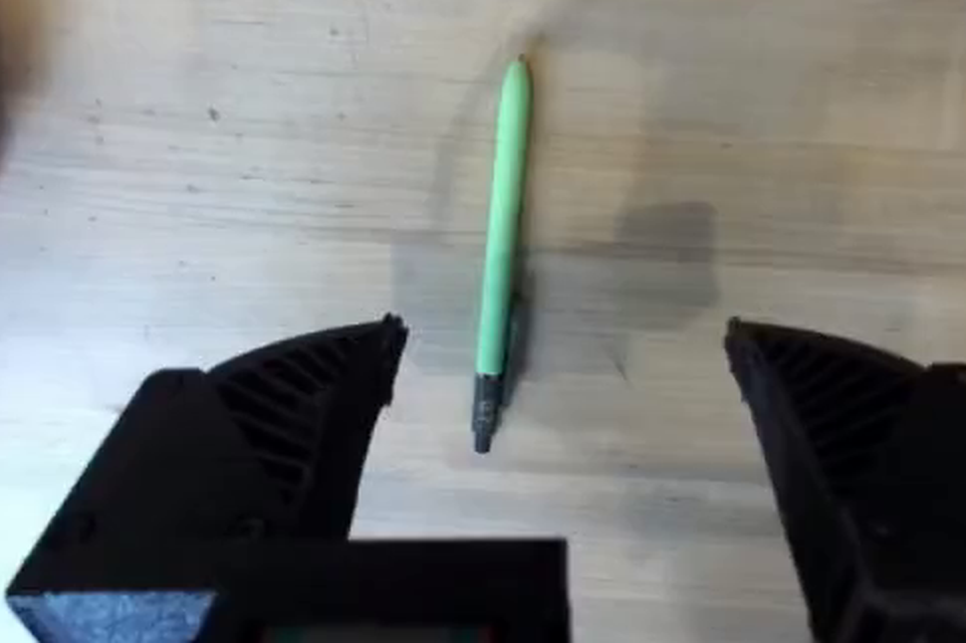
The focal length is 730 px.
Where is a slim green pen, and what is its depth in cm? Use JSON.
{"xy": [516, 86], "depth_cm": 25.1}
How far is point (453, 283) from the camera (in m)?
0.278
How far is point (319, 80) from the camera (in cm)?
25.9
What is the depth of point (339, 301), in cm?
28.2
